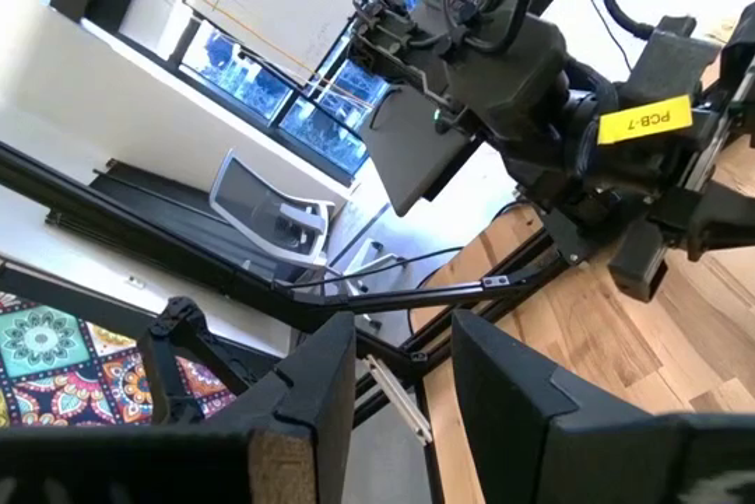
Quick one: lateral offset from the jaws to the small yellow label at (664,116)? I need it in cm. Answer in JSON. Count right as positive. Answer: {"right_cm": 14.0}
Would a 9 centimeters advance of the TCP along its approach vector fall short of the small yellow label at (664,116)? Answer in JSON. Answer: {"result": true}
